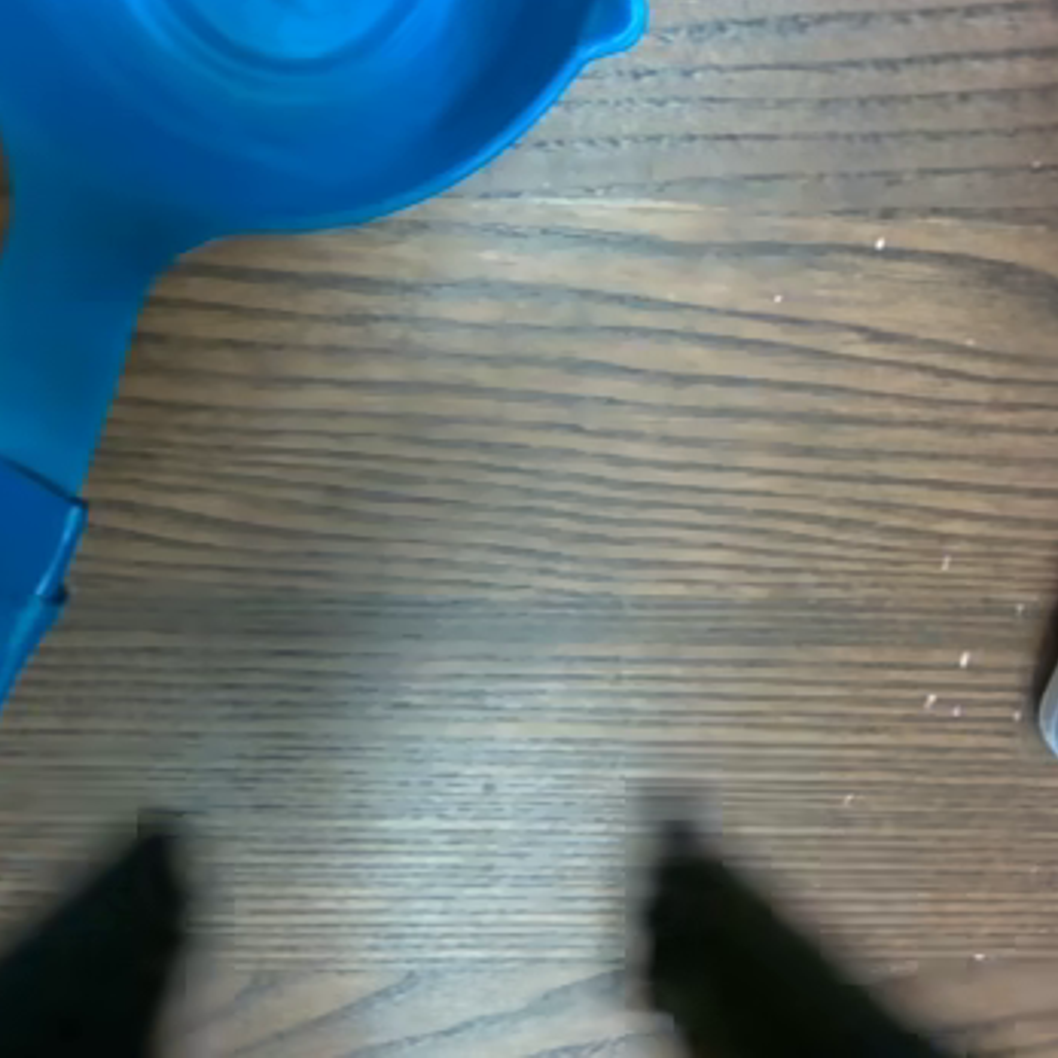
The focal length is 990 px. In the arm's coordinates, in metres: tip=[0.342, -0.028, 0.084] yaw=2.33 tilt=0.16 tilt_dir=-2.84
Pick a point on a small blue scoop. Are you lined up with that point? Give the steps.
Small blue scoop: pixel (218, 83)
Spot straight below the gripper: (393, 536)
Error right in the picture: about -0.027 m
Error up in the picture: about 0.076 m
Picture right, in the arm's axes = (cos(yaw), sin(yaw)) = (cos(2.33), sin(2.33)) = (-0.688, 0.725)
Picture up, in the arm's axes = (-sin(yaw), cos(yaw)) = (-0.725, -0.688)
Move = error right * picture right + error up * picture up = -0.027 * (-0.688, 0.725) + 0.076 * (-0.725, -0.688) = (-0.037, -0.072) m
New position = tip + move = (0.342, -0.028) + (-0.037, -0.072) = (0.305, -0.100) m
Length of the move = sqrt((-0.037)^2 + (-0.072)^2) = 0.081 m
Lined up (within 0.02 m)? 0.081 >= 0.02, so no
